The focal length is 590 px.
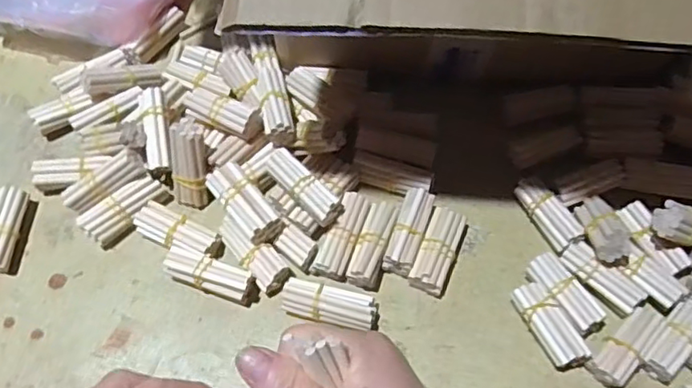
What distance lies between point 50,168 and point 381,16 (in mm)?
266

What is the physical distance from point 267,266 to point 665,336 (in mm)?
239

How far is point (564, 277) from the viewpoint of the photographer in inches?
14.19

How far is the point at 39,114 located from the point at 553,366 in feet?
1.279

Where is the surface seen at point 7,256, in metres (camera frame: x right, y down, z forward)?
(-0.221, 0.041, 0.387)

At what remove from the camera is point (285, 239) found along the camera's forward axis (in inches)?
15.00

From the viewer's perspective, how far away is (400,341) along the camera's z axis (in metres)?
0.362

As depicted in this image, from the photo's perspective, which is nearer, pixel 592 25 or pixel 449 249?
pixel 592 25

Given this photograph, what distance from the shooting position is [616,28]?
0.865ft

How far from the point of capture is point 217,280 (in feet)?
1.190

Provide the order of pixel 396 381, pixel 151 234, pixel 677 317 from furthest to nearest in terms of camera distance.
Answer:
pixel 151 234 → pixel 677 317 → pixel 396 381

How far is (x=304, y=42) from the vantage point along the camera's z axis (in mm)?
444

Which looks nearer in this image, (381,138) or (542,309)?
(542,309)

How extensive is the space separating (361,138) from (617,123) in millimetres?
184

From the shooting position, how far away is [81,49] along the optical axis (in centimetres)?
50.0

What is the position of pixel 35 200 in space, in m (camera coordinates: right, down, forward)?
(-0.217, 0.004, 0.415)

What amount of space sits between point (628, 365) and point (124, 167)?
331 mm

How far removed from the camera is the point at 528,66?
425 millimetres

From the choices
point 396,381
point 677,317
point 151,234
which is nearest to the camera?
point 396,381

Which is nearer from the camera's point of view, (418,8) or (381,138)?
(418,8)

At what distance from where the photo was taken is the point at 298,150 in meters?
0.412

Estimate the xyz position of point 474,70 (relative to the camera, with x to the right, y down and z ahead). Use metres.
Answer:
(0.092, -0.089, 0.427)

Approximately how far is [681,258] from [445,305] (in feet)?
0.486
